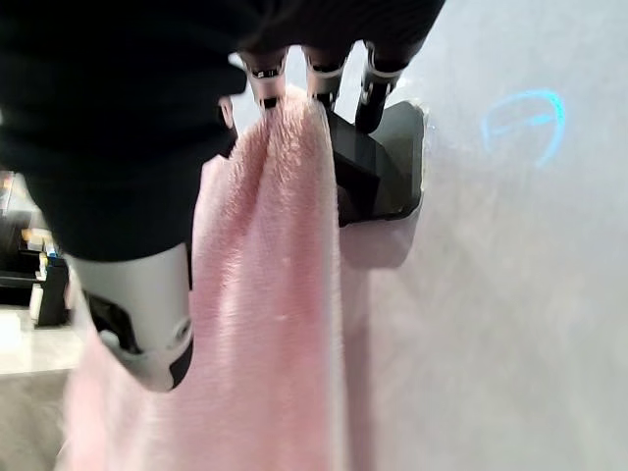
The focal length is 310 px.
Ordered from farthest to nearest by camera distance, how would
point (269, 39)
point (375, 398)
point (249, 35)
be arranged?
point (375, 398), point (269, 39), point (249, 35)

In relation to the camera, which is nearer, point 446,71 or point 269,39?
point 269,39

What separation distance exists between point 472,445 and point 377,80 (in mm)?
174

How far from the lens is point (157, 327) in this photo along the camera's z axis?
70mm

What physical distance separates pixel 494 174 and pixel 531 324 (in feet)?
0.266

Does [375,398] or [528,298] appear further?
[375,398]

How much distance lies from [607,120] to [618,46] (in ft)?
0.135

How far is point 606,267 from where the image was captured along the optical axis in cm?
12.5

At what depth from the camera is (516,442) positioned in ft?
0.422

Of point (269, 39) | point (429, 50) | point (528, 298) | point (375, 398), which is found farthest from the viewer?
point (429, 50)

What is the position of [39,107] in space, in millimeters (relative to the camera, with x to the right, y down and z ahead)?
(-35, -20, 42)

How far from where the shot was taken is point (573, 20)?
16.3cm

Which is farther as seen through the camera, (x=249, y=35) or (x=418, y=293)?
(x=418, y=293)

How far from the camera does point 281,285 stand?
0.490ft

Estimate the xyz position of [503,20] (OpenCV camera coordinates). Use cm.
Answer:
(12.9, -14.5, 19.4)

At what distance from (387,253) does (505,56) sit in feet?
0.450

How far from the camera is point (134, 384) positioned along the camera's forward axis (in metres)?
0.175

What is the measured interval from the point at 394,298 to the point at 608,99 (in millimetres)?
139

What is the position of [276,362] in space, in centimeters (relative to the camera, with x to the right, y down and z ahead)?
(-1.1, 5.4, 14.9)

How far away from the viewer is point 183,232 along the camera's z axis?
0.065m

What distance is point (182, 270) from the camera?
70 millimetres

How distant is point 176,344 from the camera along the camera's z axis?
77 mm

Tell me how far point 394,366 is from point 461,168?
122mm
